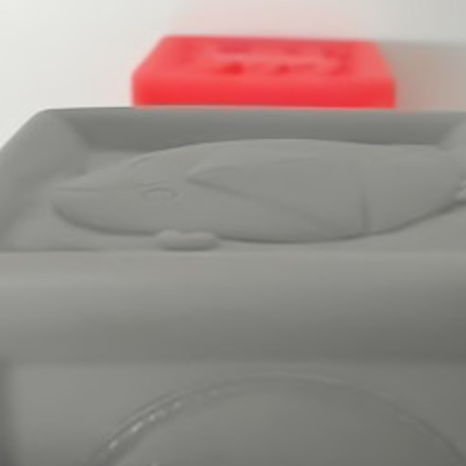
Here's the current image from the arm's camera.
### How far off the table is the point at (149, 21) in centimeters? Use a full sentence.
Relative to the table, the height of the point at (149, 21) is 0.0 centimetres.

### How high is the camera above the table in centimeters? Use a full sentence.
The camera is 23.8 centimetres above the table.

